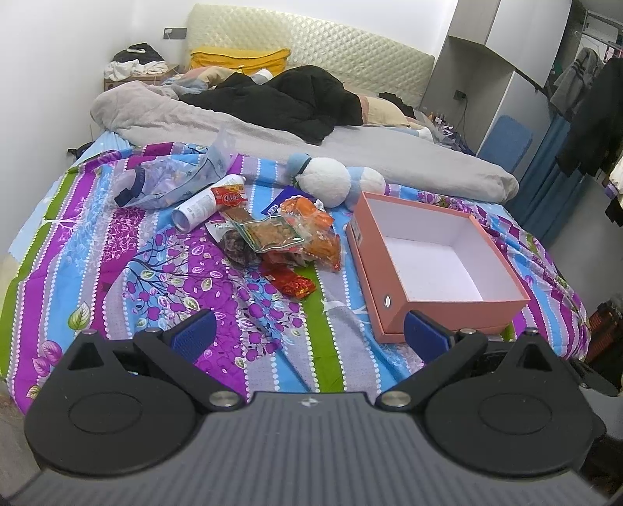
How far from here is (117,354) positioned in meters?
0.07

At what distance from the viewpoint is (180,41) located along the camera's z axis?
5.099ft

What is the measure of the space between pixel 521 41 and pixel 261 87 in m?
1.92

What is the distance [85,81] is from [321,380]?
1.82 meters

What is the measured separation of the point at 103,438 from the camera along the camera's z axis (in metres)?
0.04

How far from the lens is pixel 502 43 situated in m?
1.29

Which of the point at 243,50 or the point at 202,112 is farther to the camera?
the point at 243,50

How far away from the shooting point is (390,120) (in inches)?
52.69

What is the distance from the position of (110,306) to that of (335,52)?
2.04 m

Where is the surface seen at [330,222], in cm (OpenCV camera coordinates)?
(4.3, -5.0, 65.7)

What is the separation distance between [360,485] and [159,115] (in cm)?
102.0

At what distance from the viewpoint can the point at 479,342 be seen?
8.1cm

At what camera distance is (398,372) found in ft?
1.42

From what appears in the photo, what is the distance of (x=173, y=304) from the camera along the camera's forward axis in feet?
1.41

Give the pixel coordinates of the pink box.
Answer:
[448,300]

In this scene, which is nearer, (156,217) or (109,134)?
(156,217)

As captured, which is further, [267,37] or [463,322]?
[267,37]

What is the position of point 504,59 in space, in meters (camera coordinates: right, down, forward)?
(1.366, -1.306, 1.403)
